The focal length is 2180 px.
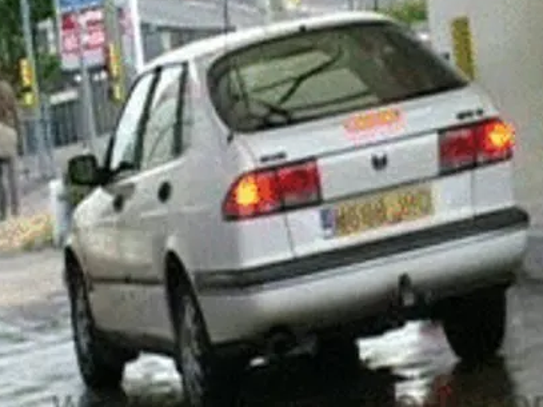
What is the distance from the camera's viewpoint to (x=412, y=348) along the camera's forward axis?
10856 mm

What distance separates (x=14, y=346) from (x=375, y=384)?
5.27 m

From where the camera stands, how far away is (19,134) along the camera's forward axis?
21309 millimetres

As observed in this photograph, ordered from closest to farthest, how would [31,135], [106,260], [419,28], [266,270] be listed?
[266,270], [106,260], [419,28], [31,135]

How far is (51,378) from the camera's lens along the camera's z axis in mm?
12687

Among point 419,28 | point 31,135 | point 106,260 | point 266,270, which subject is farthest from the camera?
point 31,135

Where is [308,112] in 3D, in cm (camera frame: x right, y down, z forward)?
(15, -37, 896)

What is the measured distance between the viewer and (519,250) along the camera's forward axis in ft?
29.5

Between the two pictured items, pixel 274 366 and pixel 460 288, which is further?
pixel 274 366

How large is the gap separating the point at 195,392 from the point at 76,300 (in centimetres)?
228

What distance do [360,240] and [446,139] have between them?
554 mm

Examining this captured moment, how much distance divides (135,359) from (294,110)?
9.22 ft

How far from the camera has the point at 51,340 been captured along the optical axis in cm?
1468

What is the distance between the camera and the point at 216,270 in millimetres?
8808

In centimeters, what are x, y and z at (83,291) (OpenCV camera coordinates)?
(-98, 46, 1134)

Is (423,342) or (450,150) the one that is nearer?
(450,150)

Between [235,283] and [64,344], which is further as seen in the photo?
[64,344]

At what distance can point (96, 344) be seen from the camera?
37.3 feet

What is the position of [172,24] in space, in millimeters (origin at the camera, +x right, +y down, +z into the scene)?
(-636, -1152, 14060)

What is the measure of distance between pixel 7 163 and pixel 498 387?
1343cm

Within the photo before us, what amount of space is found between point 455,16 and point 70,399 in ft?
11.8

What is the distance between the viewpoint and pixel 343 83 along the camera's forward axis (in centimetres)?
922

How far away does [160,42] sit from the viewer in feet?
48.2
